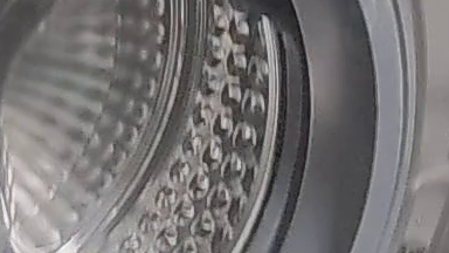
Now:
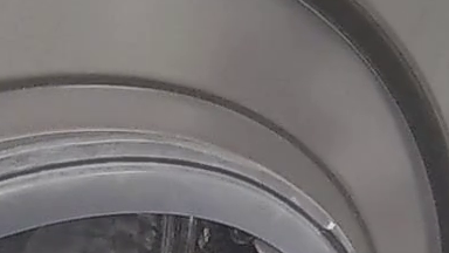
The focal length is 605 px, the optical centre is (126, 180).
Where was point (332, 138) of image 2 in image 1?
out of view
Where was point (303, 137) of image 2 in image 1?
out of view
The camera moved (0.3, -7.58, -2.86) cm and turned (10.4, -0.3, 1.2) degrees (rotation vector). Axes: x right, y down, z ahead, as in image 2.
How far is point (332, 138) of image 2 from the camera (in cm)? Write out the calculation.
In image 1: out of view, so can't triangulate
Estimated depth: about 22.8 cm
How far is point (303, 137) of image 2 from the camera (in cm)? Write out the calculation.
In image 1: out of view, so can't triangulate
Estimated depth: about 22.1 cm
